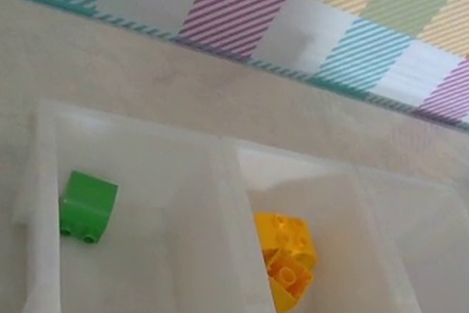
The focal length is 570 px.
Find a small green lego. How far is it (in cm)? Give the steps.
Position in the image: (85, 208)
Edges: (75, 236), (95, 177)
Size in the image = √((95 − 75)² + (236 − 177)²) = 62 px
Actual size ≈ 4.0 cm
Distance = focal length × actual size / size in the image = 570 × 4.0 / 62 = 36.8 cm
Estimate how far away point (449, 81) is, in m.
0.722
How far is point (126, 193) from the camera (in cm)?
40.1
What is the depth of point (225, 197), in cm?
35.7
